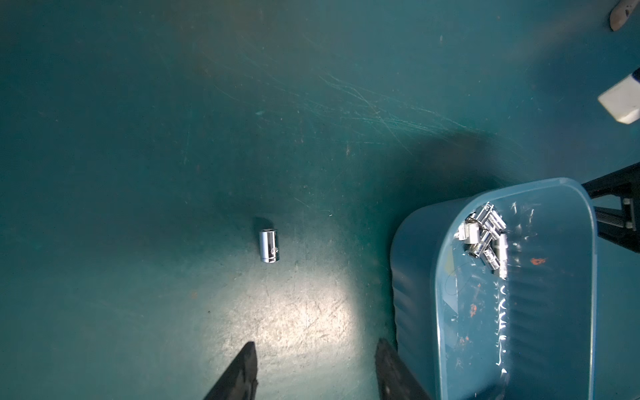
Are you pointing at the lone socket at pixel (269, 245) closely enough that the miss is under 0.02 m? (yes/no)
no
